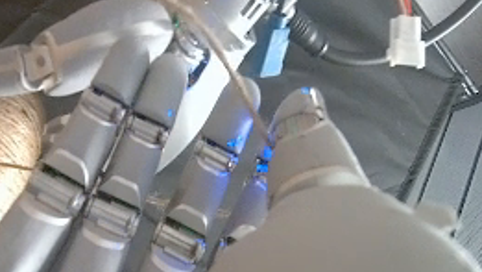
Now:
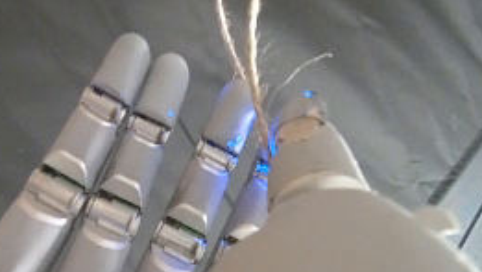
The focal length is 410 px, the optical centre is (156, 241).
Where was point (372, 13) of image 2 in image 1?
[296, 64]
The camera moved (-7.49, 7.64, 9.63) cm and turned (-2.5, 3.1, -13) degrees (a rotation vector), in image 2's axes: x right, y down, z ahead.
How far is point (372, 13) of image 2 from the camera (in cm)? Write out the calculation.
Match in image 1: (296, 64)
Lens distortion: small, but non-square pixels can throw off triangulation
Estimated depth ≈ 73.2 cm
